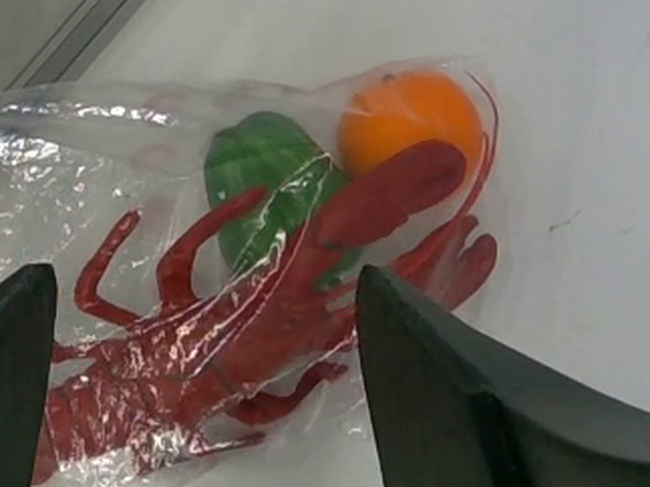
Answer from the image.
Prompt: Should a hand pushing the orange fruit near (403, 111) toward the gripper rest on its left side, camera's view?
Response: no

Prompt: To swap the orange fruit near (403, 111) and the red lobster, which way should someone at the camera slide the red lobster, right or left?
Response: right

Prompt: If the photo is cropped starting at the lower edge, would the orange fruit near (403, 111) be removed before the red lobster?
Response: no

